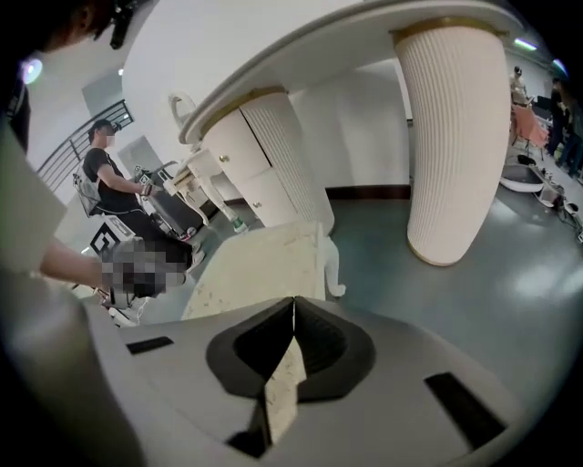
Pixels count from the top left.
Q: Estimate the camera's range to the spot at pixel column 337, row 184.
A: around 1060 mm
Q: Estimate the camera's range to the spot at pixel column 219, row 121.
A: around 388 mm
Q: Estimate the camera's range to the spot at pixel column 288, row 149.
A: around 484 mm
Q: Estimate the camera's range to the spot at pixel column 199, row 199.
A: around 2220 mm
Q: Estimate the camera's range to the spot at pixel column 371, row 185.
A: around 903 mm
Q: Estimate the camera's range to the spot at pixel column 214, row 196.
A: around 1193 mm
